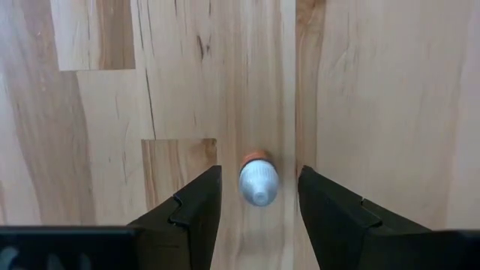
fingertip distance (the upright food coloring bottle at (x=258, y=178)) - 3 millimetres
